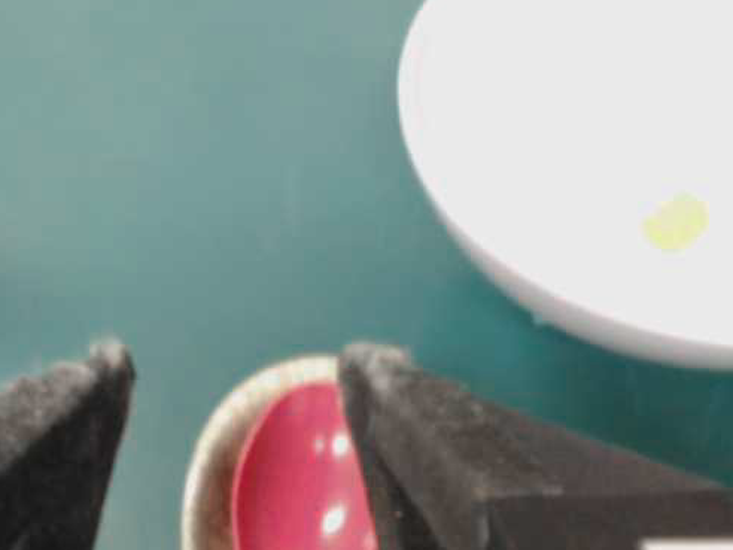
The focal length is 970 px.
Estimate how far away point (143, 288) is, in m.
0.291
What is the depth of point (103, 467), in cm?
14.2
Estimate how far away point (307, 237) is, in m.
0.294
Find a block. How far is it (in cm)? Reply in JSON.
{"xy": [677, 219], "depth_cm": 25.9}
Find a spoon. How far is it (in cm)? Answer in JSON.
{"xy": [301, 514], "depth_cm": 22.9}
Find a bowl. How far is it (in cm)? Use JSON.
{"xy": [554, 128], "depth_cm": 28.7}
